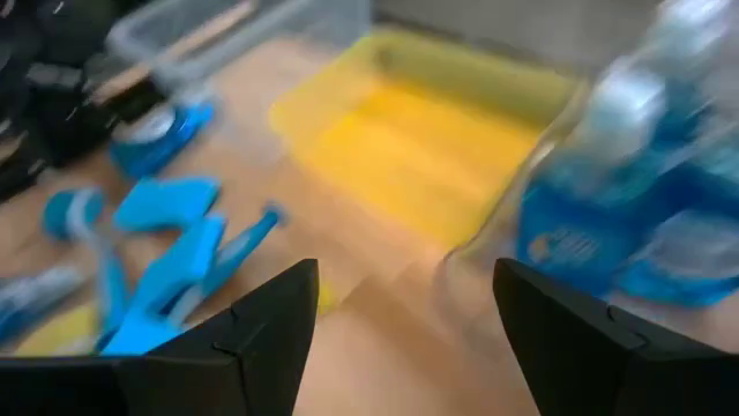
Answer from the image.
Query: Say how far pixel (598,316) is from pixel (692,71).
(A) 4.6 cm
(B) 2.2 cm
(C) 20.5 cm
(D) 9.7 cm
Result: C
Query: Distance of pixel (431,136) from the lens?
(A) 41.1 cm
(B) 70.8 cm
Result: A
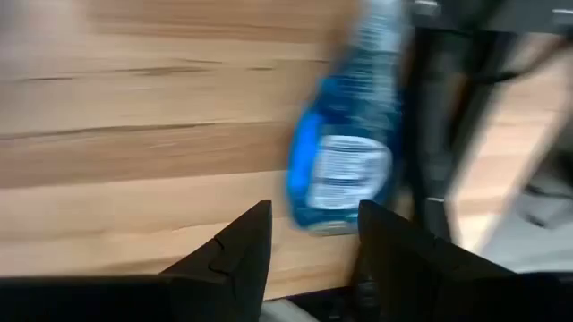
Query: Say how far pixel (37,182) is from pixel (137,74).
(A) 12.0 cm
(B) 17.1 cm
(C) 8.4 cm
(D) 5.9 cm
Result: A
Query: Distance of pixel (265,133) from the lens?
(A) 26.6 cm
(B) 14.1 cm
Result: A
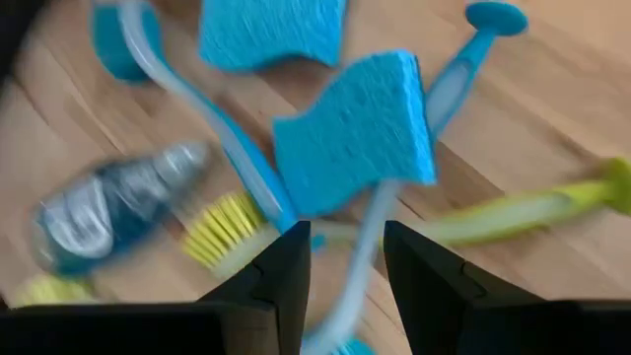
Query: Say how far pixel (210,102) is from pixel (306,334).
(A) 34.1 cm
(B) 10.3 cm
(C) 5.6 cm
(D) 18.7 cm
Result: D
Query: Distance of pixel (310,338) from the lens?
(A) 10.4 cm
(B) 37.9 cm
(C) 19.8 cm
(D) 72.4 cm
Result: C
